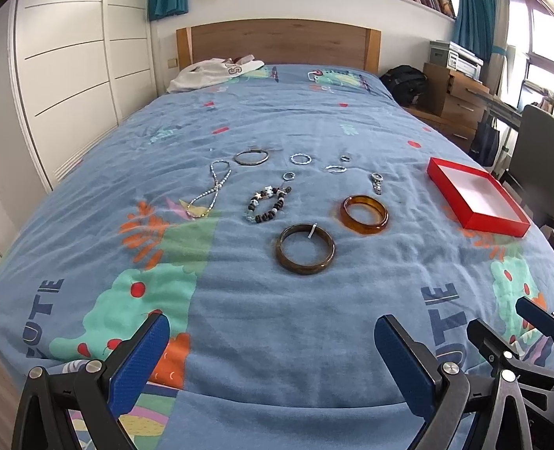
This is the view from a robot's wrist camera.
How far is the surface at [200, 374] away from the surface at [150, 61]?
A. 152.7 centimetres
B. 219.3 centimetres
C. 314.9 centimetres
B. 219.3 centimetres
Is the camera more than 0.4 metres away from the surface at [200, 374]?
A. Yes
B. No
B. No
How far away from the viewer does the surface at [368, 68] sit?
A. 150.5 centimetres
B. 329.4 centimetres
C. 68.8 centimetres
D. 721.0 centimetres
A. 150.5 centimetres
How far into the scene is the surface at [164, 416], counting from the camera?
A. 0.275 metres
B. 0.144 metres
B. 0.144 metres
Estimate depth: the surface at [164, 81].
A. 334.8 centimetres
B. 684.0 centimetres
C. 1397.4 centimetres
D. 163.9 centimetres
D. 163.9 centimetres
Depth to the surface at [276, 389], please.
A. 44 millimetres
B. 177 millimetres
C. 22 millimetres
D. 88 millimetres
B. 177 millimetres
